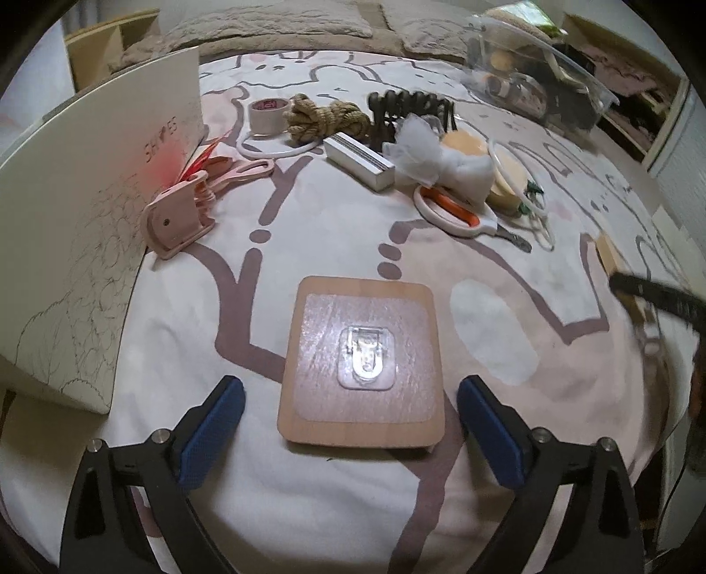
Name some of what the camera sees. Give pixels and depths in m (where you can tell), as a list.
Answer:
- upright white card (88, 212)
- pink clip (179, 221): 0.140 m
- white ring (516, 177)
- tape roll (267, 114): 0.207 m
- wooden board (316, 397): 0.091 m
- metal bar (360, 161): 0.181 m

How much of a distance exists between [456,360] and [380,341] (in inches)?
1.82

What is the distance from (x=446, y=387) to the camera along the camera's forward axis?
0.374 ft

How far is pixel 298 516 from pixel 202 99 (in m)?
0.52

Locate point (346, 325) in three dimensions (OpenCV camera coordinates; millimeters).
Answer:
(-1, 9, 104)

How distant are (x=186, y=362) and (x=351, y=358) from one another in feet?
0.26

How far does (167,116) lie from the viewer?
0.451 feet

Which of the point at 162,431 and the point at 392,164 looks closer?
the point at 162,431

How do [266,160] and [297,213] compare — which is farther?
[266,160]

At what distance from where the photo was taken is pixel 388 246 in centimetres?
15.8

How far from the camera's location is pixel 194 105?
7.39 inches

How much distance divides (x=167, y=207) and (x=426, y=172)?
17.4 cm

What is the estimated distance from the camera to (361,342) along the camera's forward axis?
0.331ft

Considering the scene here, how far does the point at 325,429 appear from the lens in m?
0.09

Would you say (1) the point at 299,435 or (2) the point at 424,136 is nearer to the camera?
(1) the point at 299,435

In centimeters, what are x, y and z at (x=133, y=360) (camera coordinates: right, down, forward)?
(-11.2, 2.9, 10.6)

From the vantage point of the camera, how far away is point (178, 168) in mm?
184

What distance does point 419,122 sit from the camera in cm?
16.7
